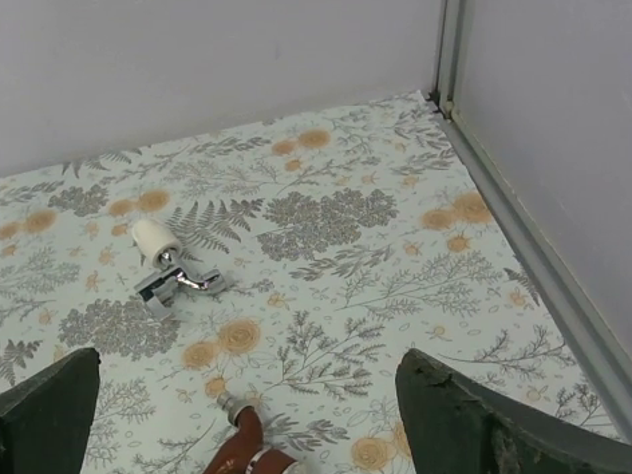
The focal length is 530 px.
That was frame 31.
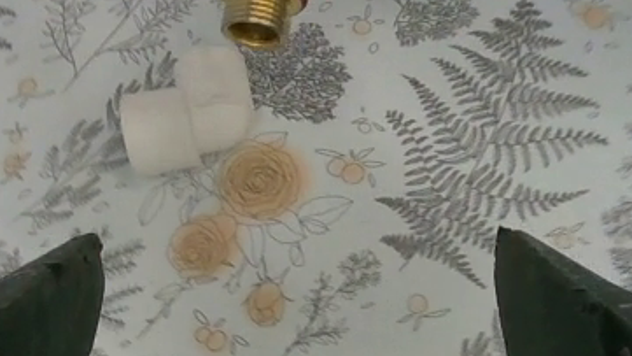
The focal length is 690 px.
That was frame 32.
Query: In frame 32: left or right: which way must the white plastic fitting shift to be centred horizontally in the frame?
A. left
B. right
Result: B
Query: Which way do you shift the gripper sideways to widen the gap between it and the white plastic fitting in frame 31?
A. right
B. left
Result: A
